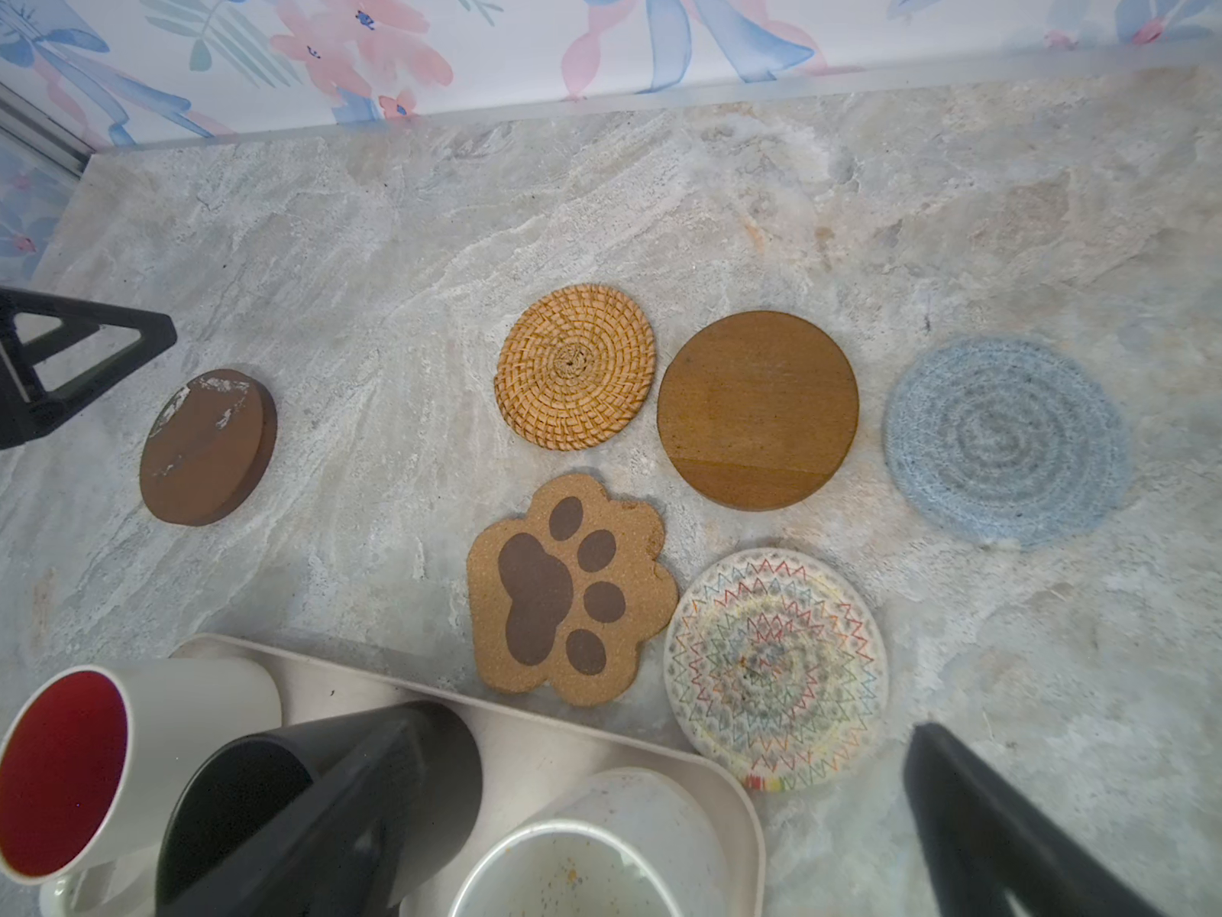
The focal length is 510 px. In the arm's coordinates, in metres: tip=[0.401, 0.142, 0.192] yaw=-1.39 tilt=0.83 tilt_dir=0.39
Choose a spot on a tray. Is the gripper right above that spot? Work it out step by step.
Tray: pixel (541, 753)
Where the gripper would land: (735, 686)
Gap right in the image ≈ -0.102 m
Gap up in the image ≈ -0.030 m
Image right, in the arm's axes = (cos(yaw), sin(yaw)) = (cos(-1.39), sin(-1.39)) = (0.180, -0.984)
Image up, in the arm's axes = (-sin(yaw), cos(yaw)) = (0.984, 0.180)
Move = gap right × image right + gap up × image up = -0.102 × (0.180, -0.984) + (-0.030) × (0.984, 0.180) = (-0.048, 0.095) m
Target = tip + move = (0.401, 0.142) + (-0.048, 0.095) = (0.353, 0.237) m
Distance to move = √((-0.048)² + 0.095²) = 0.106 m
Lined up (within 0.02 m)? 0.106 ≥ 0.02, so no
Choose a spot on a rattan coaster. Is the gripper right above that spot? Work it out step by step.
Rattan coaster: pixel (576, 364)
Where the gripper would land: (735, 686)
Gap right in the image ≈ -0.089 m
Gap up in the image ≈ 0.176 m
Image right, in the arm's axes = (cos(yaw), sin(yaw)) = (cos(-1.39), sin(-1.39)) = (0.180, -0.984)
Image up, in the arm's axes = (-sin(yaw), cos(yaw)) = (0.984, 0.180)
Move = gap right × image right + gap up × image up = -0.089 × (0.180, -0.984) + 0.176 × (0.984, 0.180) = (0.157, 0.119) m
Target = tip + move = (0.401, 0.142) + (0.157, 0.119) = (0.558, 0.261) m
Distance to move = √(0.157² + 0.119²) = 0.197 m
Lined up (within 0.02 m)? 0.197 ≥ 0.02, so no
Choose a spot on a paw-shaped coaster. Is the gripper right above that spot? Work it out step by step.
Paw-shaped coaster: pixel (571, 594)
Where the gripper would land: (735, 686)
Gap right in the image ≈ -0.087 m
Gap up in the image ≈ 0.044 m
Image right, in the arm's axes = (cos(yaw), sin(yaw)) = (cos(-1.39), sin(-1.39)) = (0.180, -0.984)
Image up, in the arm's axes = (-sin(yaw), cos(yaw)) = (0.984, 0.180)
Move = gap right × image right + gap up × image up = -0.087 × (0.180, -0.984) + 0.044 × (0.984, 0.180) = (0.028, 0.094) m
Target = tip + move = (0.401, 0.142) + (0.028, 0.094) = (0.429, 0.236) m
Distance to move = √(0.028² + 0.094²) = 0.098 m
Lined up (within 0.02 m)? 0.098 ≥ 0.02, so no
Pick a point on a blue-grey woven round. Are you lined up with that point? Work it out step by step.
Blue-grey woven round: pixel (1003, 431)
Where the gripper would land: (735, 686)
Gap right in the image ≈ 0.140 m
Gap up in the image ≈ 0.112 m
Image right, in the arm's axes = (cos(yaw), sin(yaw)) = (cos(-1.39), sin(-1.39)) = (0.180, -0.984)
Image up, in the arm's axes = (-sin(yaw), cos(yaw)) = (0.984, 0.180)
Move = gap right × image right + gap up × image up = 0.140 × (0.180, -0.984) + 0.112 × (0.984, 0.180) = (0.135, -0.118) m
Target = tip + move = (0.401, 0.142) + (0.135, -0.118) = (0.536, 0.024) m
Distance to move = √(0.135² + (-0.118)²) = 0.179 m
Lined up (within 0.02 m)? 0.179 ≥ 0.02, so no
